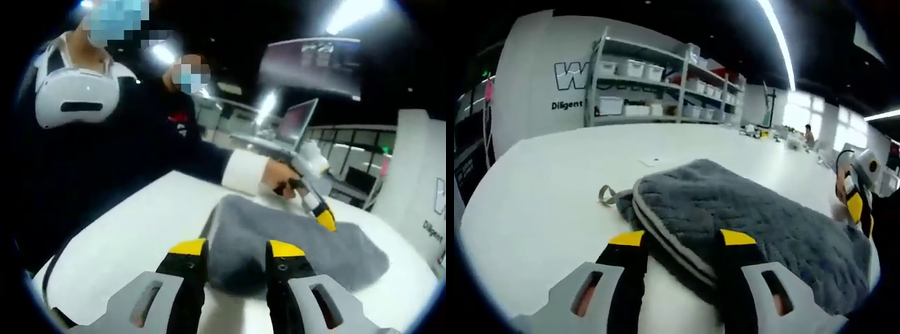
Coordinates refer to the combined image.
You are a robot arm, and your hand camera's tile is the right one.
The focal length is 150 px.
Which is closer: pixel 600,75, the grey quilted towel at 747,215? Format: JSON
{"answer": "grey quilted towel at 747,215"}
Which is closer: pixel 769,84, pixel 686,145? Format: JSON
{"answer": "pixel 686,145"}
Which is closer: pixel 586,100, pixel 664,111? Format: JSON
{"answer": "pixel 586,100"}
Which is closer: pixel 681,156, pixel 777,234? Format: JSON
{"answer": "pixel 777,234"}
how far is pixel 664,111 from the grey quilted towel at 747,215 in real life
Report lengths in m. Format: JSON
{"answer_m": 3.178}
